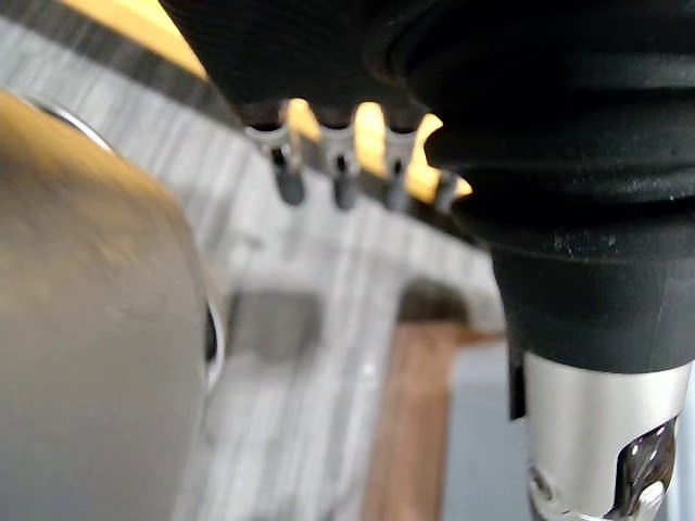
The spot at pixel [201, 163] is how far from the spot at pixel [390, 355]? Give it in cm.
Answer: roughly 46 centimetres
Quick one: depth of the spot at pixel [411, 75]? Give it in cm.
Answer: Maybe 7 centimetres.
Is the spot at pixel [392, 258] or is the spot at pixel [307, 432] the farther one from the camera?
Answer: The spot at pixel [392, 258] is further.
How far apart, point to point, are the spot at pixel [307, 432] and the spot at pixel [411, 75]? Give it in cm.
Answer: 59 centimetres or so.
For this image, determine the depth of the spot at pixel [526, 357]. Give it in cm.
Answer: It's about 9 centimetres away.
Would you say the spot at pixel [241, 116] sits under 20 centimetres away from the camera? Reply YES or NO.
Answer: YES
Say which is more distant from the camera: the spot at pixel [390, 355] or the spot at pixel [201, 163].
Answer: The spot at pixel [390, 355] is further away.
